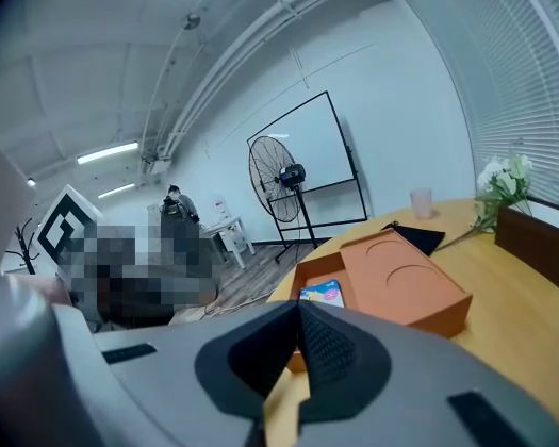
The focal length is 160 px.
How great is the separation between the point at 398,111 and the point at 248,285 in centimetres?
255.2

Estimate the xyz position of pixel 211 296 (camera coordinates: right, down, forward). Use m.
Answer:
(-0.071, 0.075, 0.154)

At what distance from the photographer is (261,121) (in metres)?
2.123

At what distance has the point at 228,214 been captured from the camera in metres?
3.603

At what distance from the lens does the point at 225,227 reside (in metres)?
2.602

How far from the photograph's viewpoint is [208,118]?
281.3 centimetres

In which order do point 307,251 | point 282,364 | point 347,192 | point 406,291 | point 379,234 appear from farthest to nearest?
point 307,251 > point 347,192 > point 379,234 > point 406,291 > point 282,364

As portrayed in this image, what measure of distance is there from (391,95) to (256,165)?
1.757 m

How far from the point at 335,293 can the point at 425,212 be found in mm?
432

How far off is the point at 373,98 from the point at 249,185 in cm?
221.0

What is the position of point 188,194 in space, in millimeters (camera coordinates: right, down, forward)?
(-2665, -848, 4420)

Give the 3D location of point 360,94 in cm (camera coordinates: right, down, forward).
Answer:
(77.5, -129.6, 121.5)

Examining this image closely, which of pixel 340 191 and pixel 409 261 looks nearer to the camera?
pixel 409 261

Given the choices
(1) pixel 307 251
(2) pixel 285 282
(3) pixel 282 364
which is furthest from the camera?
(1) pixel 307 251

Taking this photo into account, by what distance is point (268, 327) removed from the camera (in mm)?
77

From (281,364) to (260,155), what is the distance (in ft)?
7.104

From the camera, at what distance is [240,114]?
90.83 inches

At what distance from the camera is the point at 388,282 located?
204 millimetres

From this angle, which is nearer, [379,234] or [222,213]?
[379,234]

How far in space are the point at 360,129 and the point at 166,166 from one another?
567.2 cm

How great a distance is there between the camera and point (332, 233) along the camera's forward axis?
6.718ft

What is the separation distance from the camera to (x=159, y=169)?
4.690m

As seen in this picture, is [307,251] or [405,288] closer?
[405,288]
